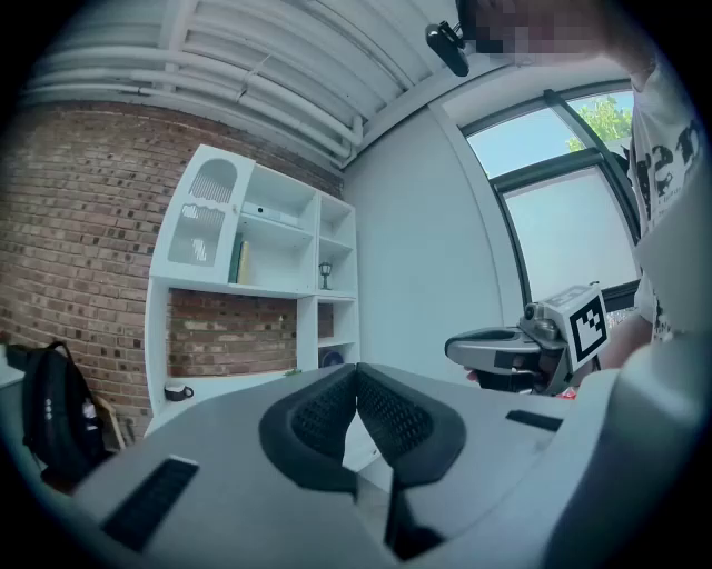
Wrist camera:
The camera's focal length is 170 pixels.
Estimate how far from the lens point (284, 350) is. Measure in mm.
1001 mm

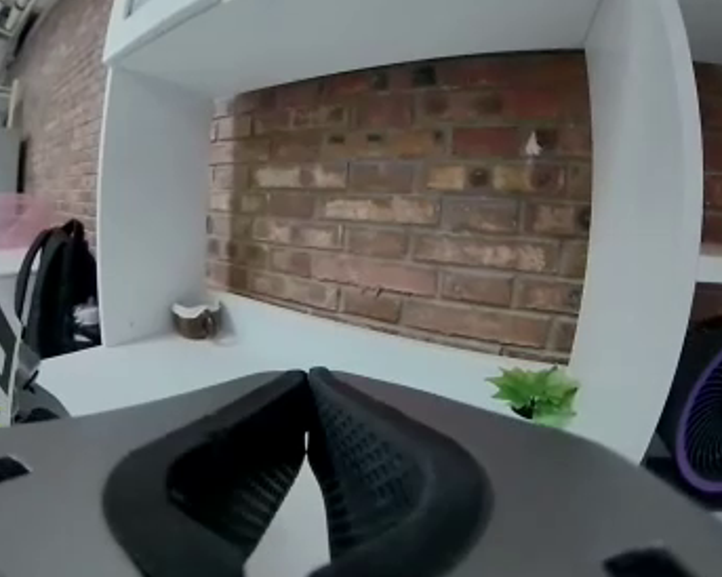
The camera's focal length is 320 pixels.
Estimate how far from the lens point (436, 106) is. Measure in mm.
490 mm

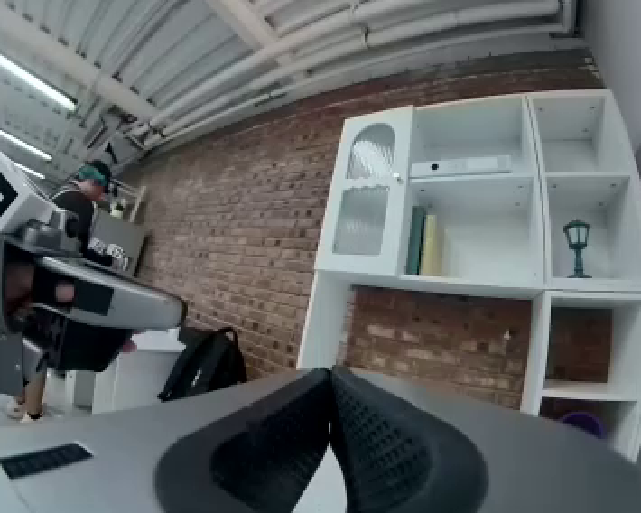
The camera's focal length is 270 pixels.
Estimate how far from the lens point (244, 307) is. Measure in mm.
1631 mm

